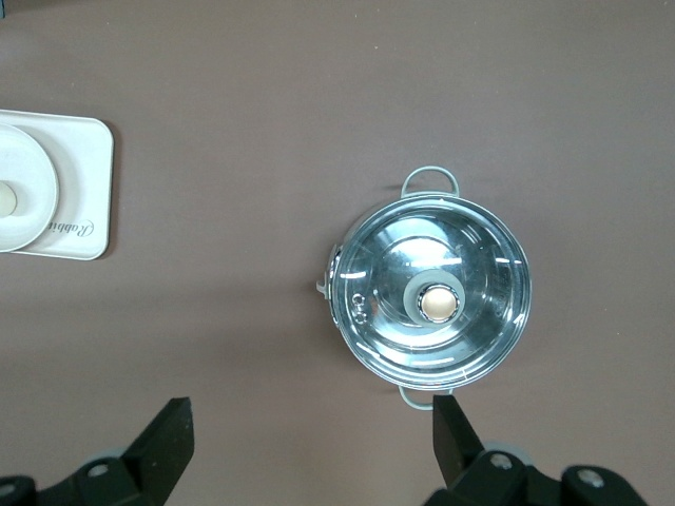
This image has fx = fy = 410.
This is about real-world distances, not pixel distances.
| line length point [632, 452] to point [580, 431] | 3 inches |
| distance from camera to point [133, 160] | 25 inches |
| point [55, 412] z distance from camera | 26 inches |
